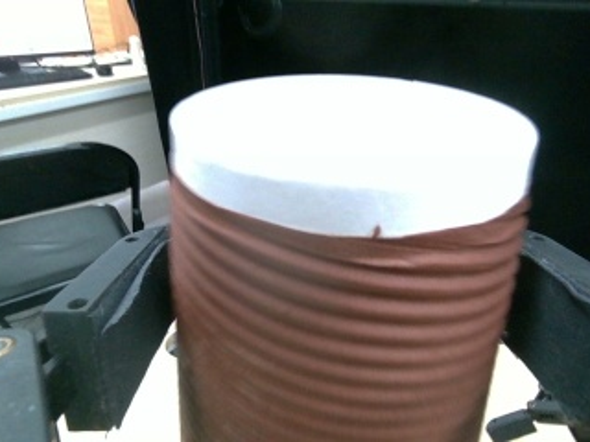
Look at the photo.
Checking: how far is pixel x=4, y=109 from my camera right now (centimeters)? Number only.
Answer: 123.8
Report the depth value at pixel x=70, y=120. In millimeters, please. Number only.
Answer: 1434
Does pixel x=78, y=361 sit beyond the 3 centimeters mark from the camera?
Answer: Yes
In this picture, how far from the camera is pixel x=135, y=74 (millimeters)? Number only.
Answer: 1625
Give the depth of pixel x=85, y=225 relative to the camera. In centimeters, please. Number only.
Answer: 119.2
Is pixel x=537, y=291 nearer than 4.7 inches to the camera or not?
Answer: Yes
